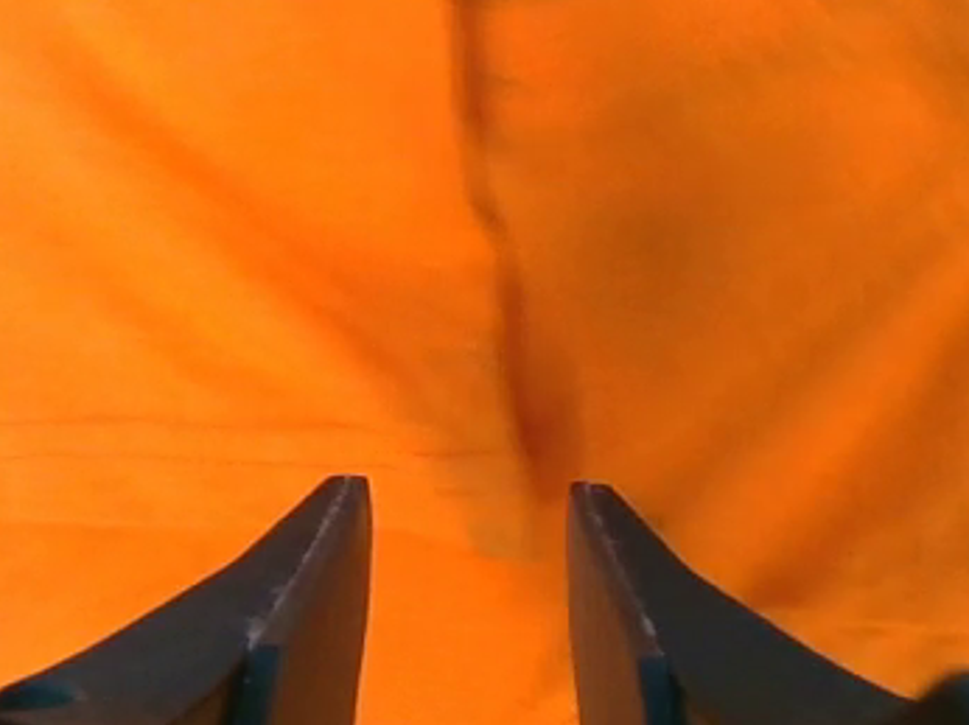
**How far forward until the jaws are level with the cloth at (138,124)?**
Ignoring sideways offset, the cloth at (138,124) is ahead of the fingertips along the gripper's pointing direction by 9.0 cm.

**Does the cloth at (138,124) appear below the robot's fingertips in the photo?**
No.

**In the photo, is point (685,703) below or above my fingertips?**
Point (685,703) appears below the fingertips in the photo.

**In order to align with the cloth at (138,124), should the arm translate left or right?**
For alignment with the cloth at (138,124), the direction of travel is left.

